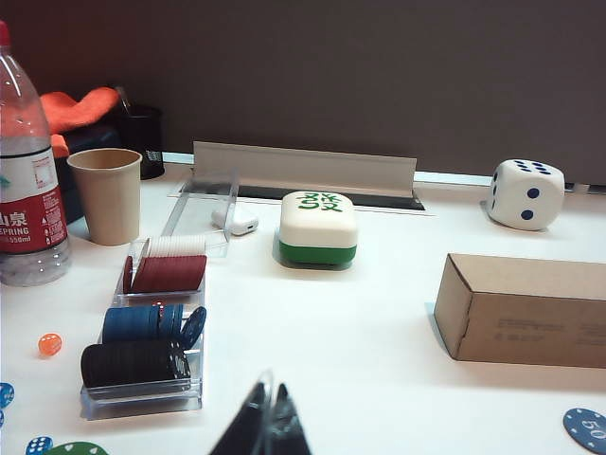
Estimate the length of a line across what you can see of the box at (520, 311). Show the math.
Actual span ≈ 8.8 cm
Edge pixels: (518, 362), (524, 259)
Span in pixels = sqrt((524 - 518)^2 + (362 - 259)^2) = 103 px
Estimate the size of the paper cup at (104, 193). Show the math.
Actual span ≈ 10.8 cm
Edge pixels: (104, 149), (104, 245)
Span in pixels = 245 - 149 = 96 px
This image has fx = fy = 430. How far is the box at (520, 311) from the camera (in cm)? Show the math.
Depth = focal length * actual span / span in pixels = 430 * 8.8 / 103 = 36.7 cm
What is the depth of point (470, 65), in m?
0.671
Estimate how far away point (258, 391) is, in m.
0.312
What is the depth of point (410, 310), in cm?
41.6
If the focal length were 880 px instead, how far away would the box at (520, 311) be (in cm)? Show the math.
Depth = focal length * actual span / span in pixels = 880 * 8.8 / 103 = 75.2 cm
